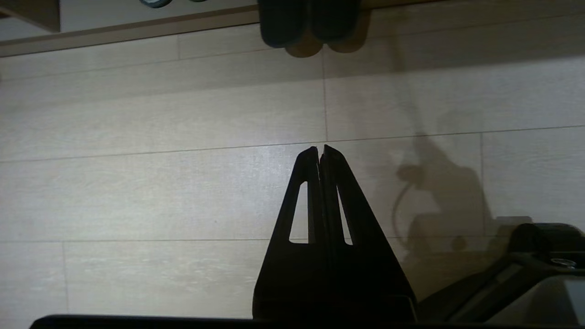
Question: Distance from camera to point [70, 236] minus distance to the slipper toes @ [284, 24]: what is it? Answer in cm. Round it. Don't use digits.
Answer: Twenty centimetres

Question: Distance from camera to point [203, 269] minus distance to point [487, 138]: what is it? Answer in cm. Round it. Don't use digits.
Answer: Eleven centimetres

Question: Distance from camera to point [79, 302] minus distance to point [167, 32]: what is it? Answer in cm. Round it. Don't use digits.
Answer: Nine centimetres

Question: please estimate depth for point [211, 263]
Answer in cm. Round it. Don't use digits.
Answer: Sixty-five centimetres

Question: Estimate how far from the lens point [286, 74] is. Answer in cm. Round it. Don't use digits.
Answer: Sixty centimetres

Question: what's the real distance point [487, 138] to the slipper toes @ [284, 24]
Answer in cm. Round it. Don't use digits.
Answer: Forty-two centimetres

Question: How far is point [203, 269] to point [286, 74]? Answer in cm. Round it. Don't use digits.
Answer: Forty-six centimetres

